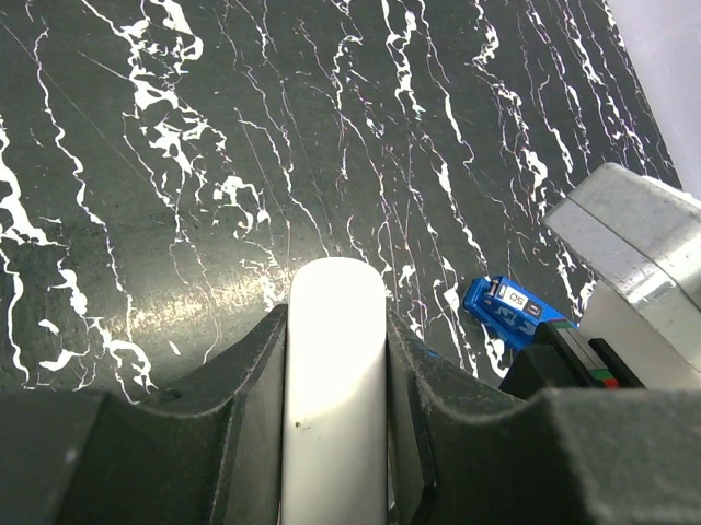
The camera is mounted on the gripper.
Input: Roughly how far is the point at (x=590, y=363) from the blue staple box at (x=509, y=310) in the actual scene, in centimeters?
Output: about 22.3 centimeters
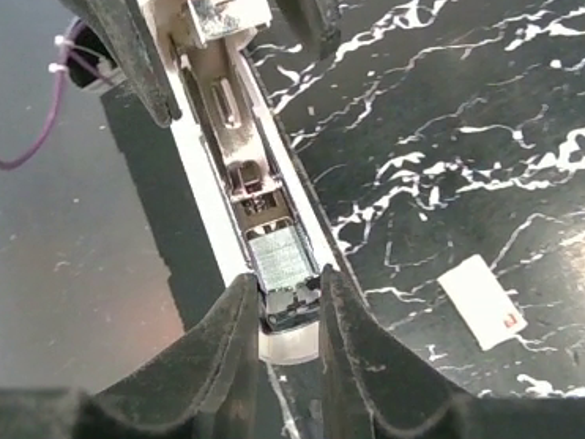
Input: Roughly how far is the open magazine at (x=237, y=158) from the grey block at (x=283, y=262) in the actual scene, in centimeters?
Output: about 2.8 centimeters
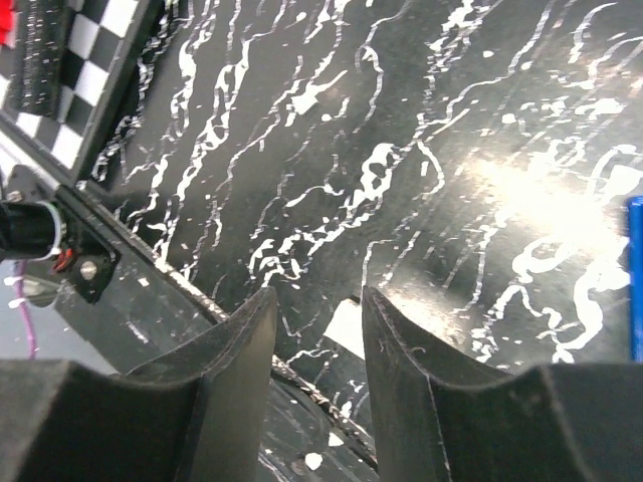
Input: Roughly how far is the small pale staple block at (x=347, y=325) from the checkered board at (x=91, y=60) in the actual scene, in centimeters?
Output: about 36.6 centimeters
